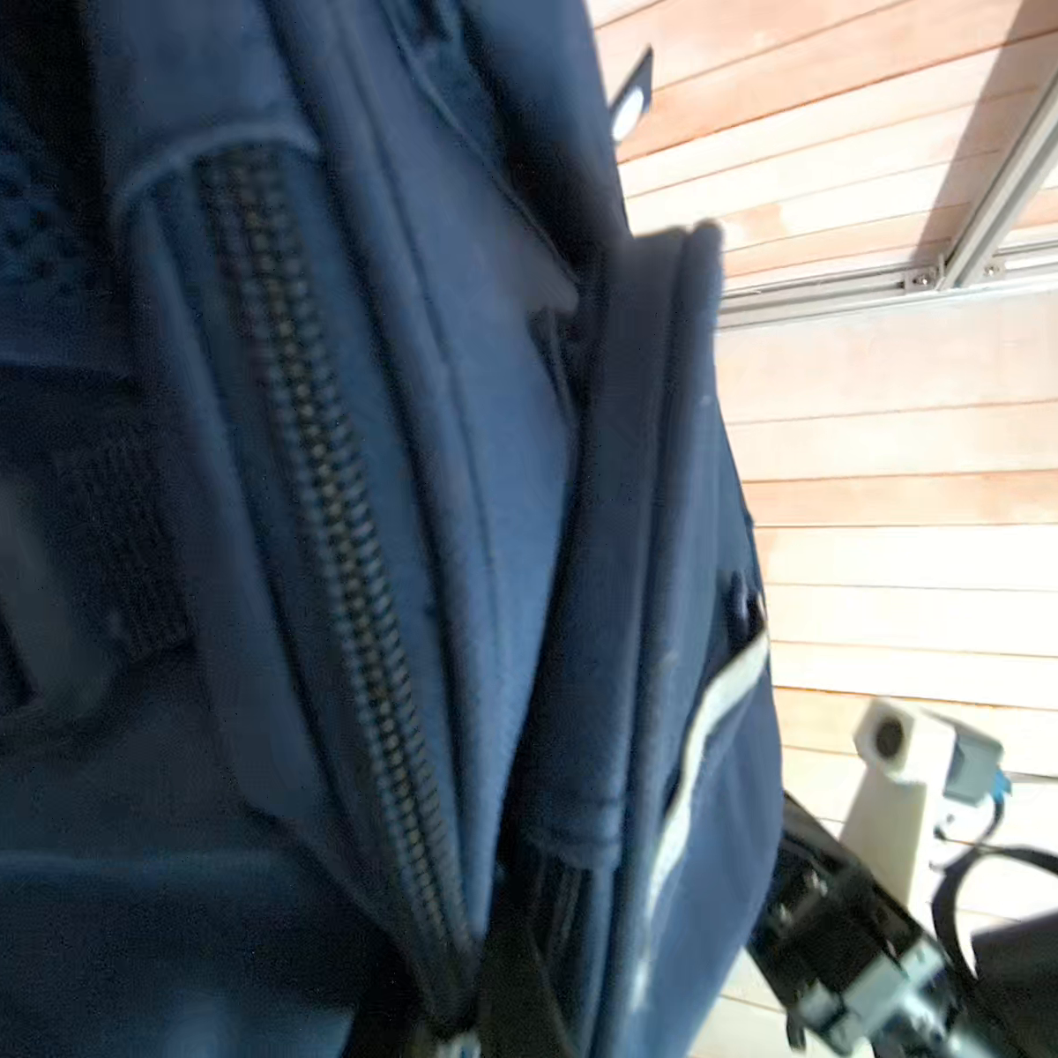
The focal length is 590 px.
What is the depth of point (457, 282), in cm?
6.5
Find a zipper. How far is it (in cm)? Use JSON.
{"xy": [241, 178], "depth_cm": 5.1}
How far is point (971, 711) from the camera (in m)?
0.656
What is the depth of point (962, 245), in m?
0.610
